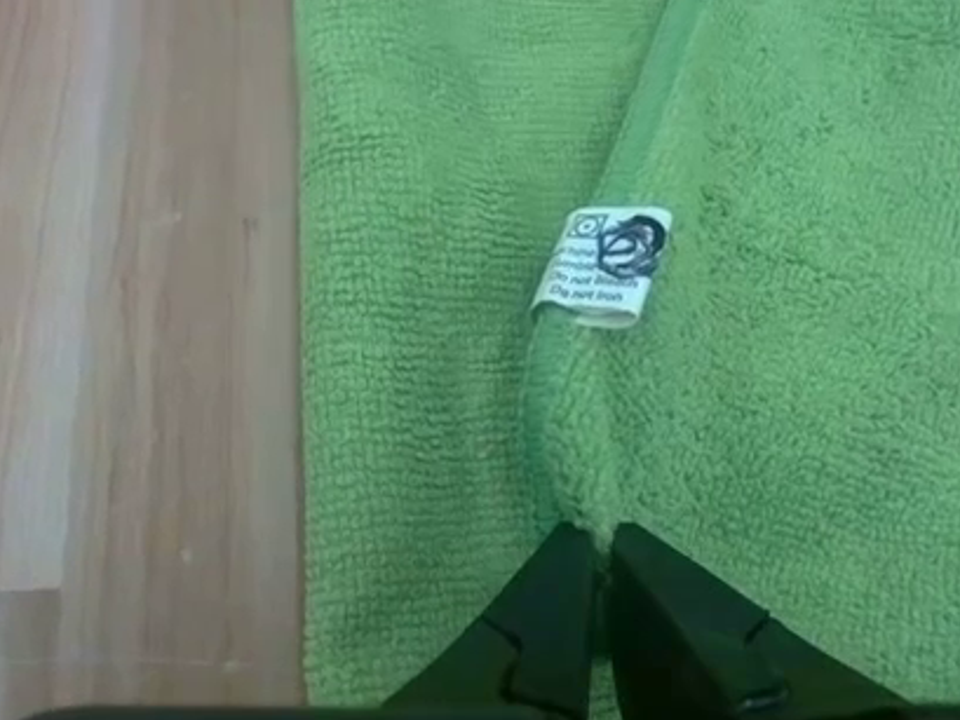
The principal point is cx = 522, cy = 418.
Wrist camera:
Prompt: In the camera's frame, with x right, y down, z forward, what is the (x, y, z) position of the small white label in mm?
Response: [14, -30, 127]

